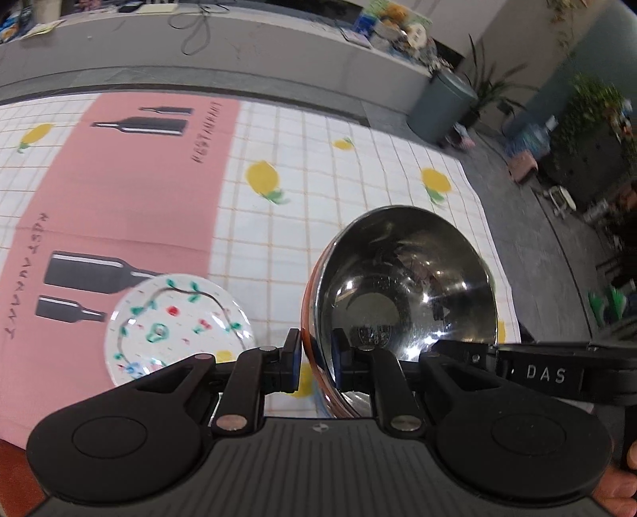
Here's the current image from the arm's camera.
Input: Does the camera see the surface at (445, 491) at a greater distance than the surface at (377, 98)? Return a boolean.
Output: false
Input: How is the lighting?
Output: The scene is brightly and fairly evenly lit, with shiny highlights on the metal.
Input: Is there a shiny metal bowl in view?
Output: Yes, there is.
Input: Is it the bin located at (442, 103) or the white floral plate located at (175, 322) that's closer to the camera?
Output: white floral plate
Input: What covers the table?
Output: A white grid-patterned cloth with lemons and a pink section
